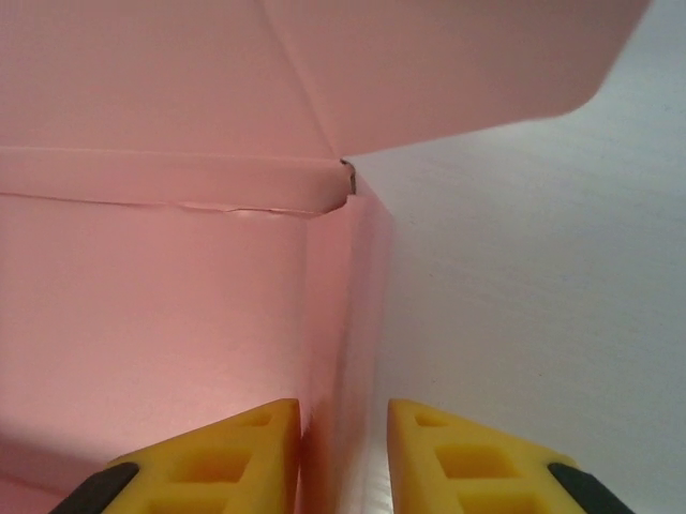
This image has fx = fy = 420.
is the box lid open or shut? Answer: the lid is open.
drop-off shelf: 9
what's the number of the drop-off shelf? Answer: shelf 9
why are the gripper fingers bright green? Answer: they aren't green, the gripper fingers are yellow.
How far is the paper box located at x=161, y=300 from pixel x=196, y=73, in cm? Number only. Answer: 6.9
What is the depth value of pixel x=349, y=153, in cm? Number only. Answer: 11.0
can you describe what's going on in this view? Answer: a pink cardboard box sits on a pale, whitish surface, with its corner near the middle of the view. Two yellow gripper fingers with dark tips reach in from the bottom edge, on either side of the box's side wall.
